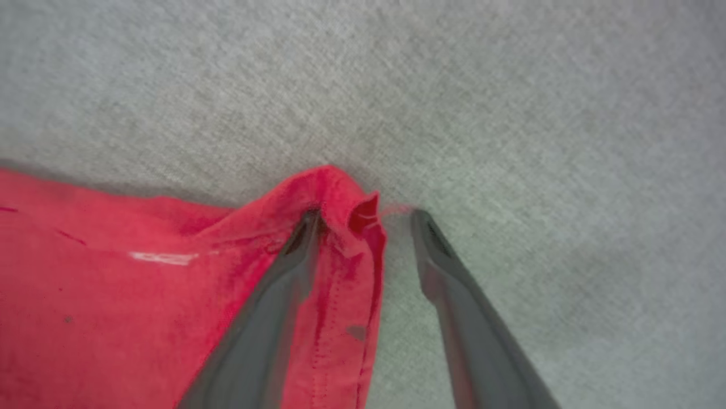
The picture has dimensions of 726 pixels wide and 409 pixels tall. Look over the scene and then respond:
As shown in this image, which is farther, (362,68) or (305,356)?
(305,356)

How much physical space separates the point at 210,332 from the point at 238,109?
3.25 inches

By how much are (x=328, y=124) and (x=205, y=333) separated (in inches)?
3.59

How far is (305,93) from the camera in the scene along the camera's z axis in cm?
8.4

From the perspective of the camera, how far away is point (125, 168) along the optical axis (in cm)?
8.8

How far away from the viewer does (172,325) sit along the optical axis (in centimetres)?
10.4

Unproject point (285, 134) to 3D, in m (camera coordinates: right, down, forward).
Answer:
(-0.024, -0.021, 0.087)

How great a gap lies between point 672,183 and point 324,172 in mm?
128

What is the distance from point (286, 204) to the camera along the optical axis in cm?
9.3

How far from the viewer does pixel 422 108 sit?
0.283 feet

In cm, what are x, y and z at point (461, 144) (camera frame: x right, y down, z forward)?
(3.2, -1.8, 9.0)

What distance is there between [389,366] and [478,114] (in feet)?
0.336

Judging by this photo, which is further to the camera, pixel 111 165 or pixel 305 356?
pixel 305 356

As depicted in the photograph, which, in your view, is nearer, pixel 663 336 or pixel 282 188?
pixel 282 188

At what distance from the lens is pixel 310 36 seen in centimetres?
8.0

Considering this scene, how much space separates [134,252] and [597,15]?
0.171 meters

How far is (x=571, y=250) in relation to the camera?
10.2 cm

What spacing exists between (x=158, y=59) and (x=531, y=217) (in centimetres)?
13.0

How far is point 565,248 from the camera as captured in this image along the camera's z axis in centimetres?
10.2

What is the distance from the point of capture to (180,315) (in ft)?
0.337

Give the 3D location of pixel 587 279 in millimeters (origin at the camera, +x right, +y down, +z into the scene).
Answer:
(88, 31, 106)
